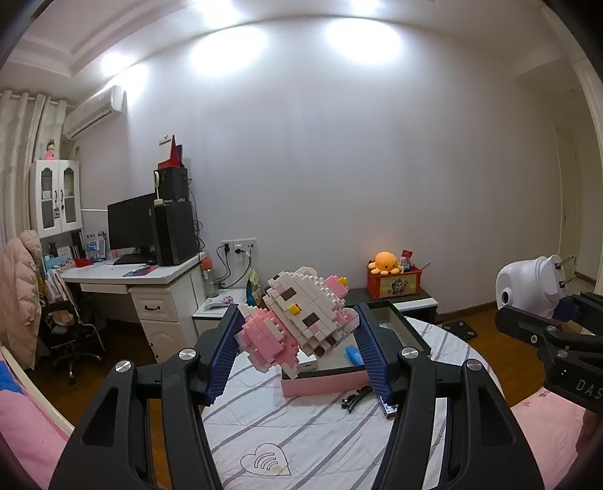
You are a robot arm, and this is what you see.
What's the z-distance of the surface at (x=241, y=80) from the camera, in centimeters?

Estimated at 127.8cm.

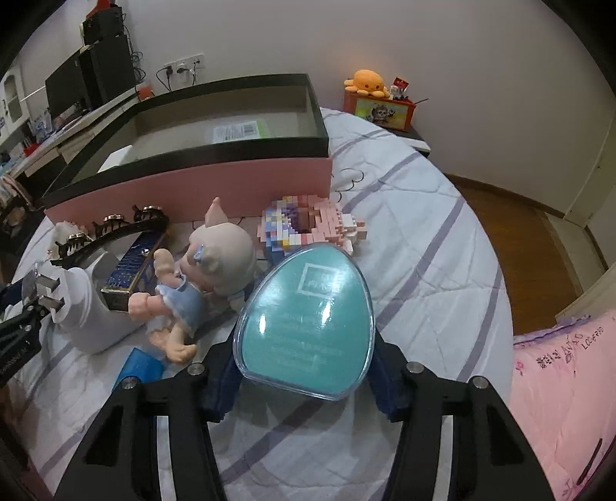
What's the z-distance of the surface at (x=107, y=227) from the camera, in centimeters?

Estimated at 11.3cm.

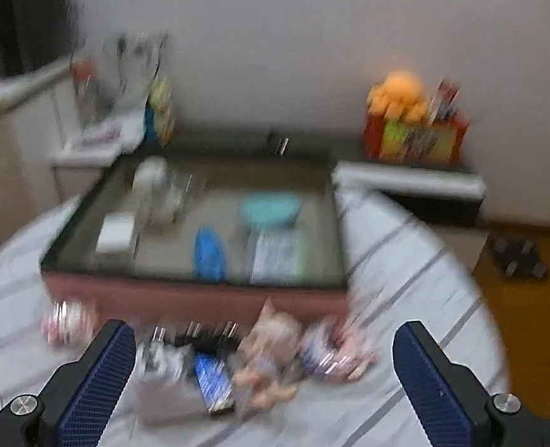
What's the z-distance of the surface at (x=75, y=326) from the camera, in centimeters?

Estimated at 29.2cm.

